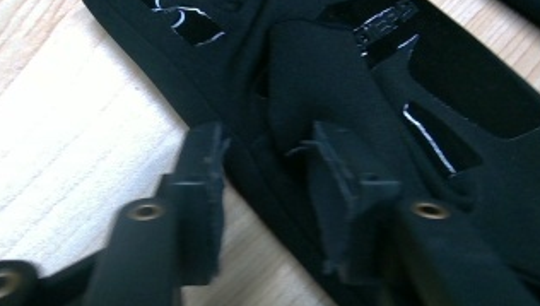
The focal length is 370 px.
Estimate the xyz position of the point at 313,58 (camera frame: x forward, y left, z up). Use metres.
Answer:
(0.118, -0.013, 0.029)

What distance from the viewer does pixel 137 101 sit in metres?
0.116

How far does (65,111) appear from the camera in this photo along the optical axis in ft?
0.361

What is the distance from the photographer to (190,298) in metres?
0.102

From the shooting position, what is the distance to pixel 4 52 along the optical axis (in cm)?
11.3

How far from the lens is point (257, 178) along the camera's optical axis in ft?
0.329

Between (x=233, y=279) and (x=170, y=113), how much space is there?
52mm

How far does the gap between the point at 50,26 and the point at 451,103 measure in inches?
5.32

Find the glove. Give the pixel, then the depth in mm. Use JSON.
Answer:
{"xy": [433, 74], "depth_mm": 130}

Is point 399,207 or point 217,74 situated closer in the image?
point 399,207

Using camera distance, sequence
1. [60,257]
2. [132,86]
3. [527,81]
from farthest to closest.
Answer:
[527,81] → [132,86] → [60,257]

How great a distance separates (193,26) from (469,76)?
0.094m

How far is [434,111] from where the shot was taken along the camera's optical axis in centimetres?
12.3

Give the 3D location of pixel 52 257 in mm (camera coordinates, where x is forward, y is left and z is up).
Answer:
(95, 59, -28)

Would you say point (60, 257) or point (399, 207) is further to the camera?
point (60, 257)

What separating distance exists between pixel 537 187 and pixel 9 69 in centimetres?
16.7

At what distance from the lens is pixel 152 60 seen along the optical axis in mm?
107

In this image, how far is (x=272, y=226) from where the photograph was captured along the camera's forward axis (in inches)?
3.95
